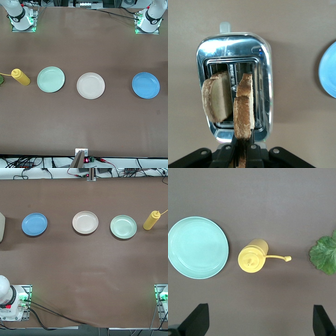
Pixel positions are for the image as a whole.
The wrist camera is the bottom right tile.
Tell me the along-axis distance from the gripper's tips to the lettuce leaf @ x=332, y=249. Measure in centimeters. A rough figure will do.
39 cm.
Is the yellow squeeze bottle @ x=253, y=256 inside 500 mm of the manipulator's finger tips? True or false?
True.
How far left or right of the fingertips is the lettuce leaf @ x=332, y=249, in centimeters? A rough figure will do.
Right: 19 cm.
